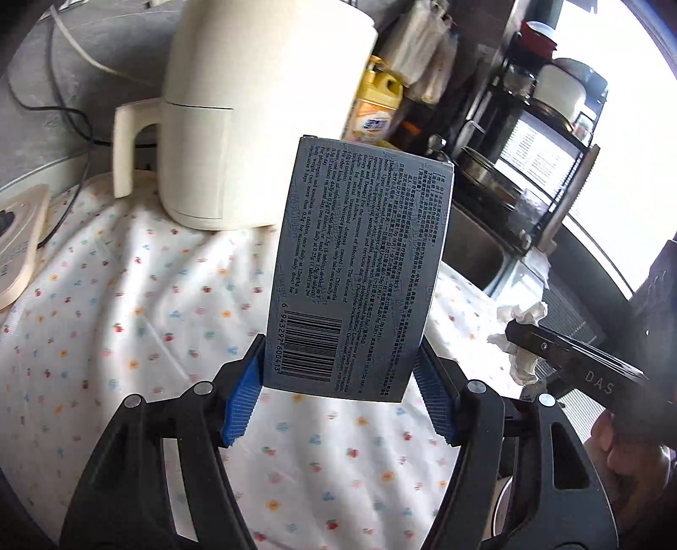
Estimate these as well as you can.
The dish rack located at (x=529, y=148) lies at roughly 59.9 cm from the camera.
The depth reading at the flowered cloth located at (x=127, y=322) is 15.2 cm.
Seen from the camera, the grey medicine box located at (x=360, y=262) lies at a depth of 9.5 cm.
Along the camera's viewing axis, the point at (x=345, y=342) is 9.9 cm out.
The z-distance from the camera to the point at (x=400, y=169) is 9.1 cm.
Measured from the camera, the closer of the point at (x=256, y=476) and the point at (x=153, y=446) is the point at (x=153, y=446).
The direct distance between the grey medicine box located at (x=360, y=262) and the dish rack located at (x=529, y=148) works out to 88.0 cm.
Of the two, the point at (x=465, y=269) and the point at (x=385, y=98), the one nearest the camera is the point at (x=385, y=98).
